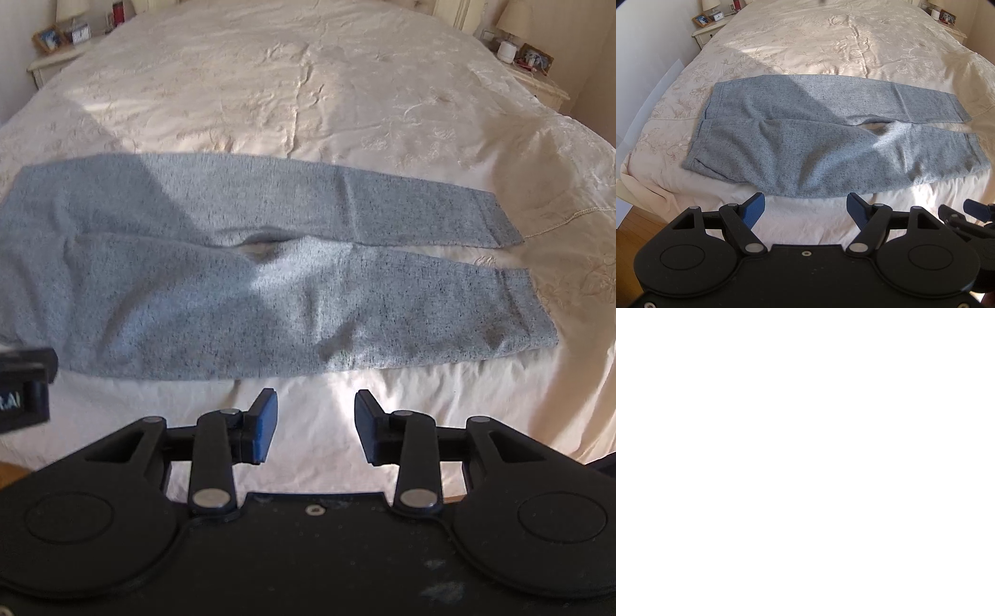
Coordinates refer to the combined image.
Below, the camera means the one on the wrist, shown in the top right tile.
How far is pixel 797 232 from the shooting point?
328 mm

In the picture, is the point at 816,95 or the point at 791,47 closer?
the point at 816,95

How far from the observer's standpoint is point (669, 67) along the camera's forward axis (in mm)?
1131

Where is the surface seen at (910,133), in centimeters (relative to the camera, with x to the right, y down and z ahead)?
(25.3, -5.2, 38.2)

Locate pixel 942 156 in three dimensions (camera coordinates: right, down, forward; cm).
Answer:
(33.7, 0.5, 34.9)

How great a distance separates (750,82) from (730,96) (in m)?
0.08

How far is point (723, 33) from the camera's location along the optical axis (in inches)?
35.57

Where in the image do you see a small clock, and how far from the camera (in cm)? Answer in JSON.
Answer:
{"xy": [719, 16], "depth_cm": 126.8}

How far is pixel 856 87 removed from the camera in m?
0.50

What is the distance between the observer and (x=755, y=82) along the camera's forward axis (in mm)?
528

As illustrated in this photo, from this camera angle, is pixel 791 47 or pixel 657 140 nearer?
pixel 657 140

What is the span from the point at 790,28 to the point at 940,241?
3.458ft

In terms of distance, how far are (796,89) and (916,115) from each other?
0.36m

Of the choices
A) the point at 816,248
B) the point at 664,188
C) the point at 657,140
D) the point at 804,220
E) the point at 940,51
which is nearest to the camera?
the point at 816,248

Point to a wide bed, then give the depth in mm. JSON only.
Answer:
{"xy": [829, 42], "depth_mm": 672}

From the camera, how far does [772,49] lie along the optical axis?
67.4 centimetres

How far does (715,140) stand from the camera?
17.33 inches

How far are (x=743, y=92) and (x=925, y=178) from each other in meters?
0.56

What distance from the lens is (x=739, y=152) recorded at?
1.333 ft
